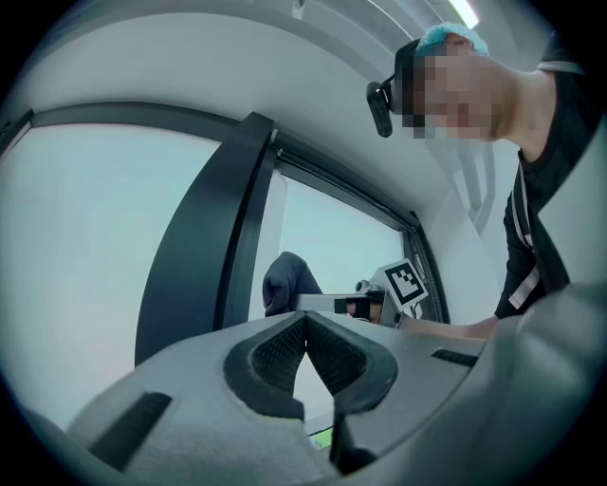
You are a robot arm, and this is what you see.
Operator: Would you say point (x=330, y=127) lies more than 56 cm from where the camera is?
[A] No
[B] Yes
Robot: A
